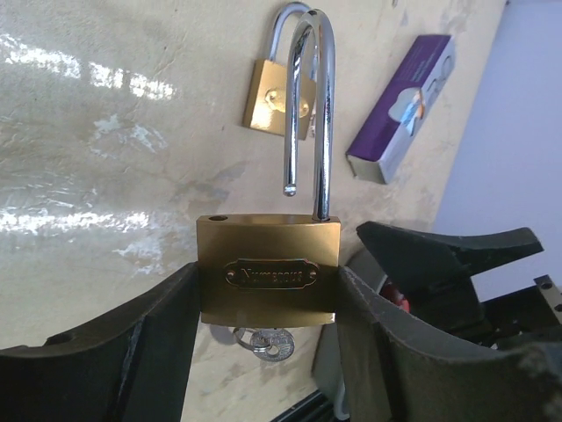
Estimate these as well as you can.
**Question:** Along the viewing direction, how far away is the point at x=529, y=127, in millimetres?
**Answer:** 630 mm.

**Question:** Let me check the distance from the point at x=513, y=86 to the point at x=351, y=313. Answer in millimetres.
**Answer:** 733 mm.

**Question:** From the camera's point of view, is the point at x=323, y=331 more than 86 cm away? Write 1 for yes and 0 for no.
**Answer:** 0

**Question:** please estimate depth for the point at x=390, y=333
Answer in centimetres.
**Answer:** 7.6 cm.

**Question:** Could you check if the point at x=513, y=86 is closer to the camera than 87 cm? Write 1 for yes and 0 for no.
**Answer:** 1

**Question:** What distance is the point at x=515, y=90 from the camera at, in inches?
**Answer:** 25.3 in.

